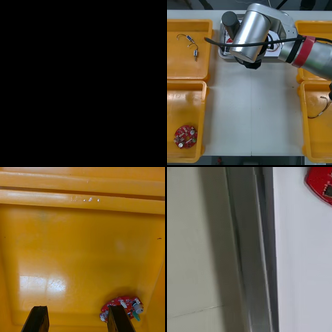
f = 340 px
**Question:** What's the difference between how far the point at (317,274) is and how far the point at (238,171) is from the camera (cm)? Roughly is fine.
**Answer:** Roughly 4 cm

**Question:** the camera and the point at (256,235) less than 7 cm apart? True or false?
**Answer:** False

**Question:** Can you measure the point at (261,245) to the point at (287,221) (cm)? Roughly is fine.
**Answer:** Roughly 2 cm

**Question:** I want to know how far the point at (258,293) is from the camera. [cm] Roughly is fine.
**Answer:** Roughly 17 cm

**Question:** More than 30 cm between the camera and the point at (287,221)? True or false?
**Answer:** False

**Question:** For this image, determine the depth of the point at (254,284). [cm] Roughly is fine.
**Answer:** Roughly 16 cm

